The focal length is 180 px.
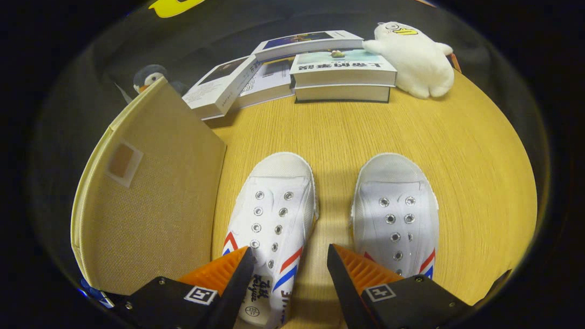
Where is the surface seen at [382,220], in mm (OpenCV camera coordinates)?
(70, 48, 118)

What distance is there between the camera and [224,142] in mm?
285

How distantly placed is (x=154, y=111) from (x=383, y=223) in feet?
0.82

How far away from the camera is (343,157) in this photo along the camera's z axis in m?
0.22

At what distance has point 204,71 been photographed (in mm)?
594

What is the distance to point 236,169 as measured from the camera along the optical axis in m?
0.26

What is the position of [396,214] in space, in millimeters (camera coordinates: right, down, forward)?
(82, 43, 117)

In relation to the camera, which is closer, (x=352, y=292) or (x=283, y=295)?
(x=352, y=292)

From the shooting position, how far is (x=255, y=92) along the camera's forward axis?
31.3 cm

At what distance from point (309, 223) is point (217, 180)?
16.8 centimetres

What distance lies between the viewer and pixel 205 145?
23.1 centimetres

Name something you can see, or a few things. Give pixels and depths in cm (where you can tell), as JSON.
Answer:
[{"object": "storage box", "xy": [155, 195], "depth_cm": 13.2}, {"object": "penguin toy", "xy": [149, 79]}, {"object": "white plush toy", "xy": [419, 60]}, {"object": "tabletop", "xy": [371, 135], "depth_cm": 22.7}]

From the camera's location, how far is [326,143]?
239 mm

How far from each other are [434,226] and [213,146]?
11.55 inches

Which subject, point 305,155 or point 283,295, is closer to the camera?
point 283,295

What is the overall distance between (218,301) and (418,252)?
140 mm

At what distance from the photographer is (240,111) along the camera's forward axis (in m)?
0.35

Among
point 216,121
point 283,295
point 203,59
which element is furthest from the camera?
point 203,59
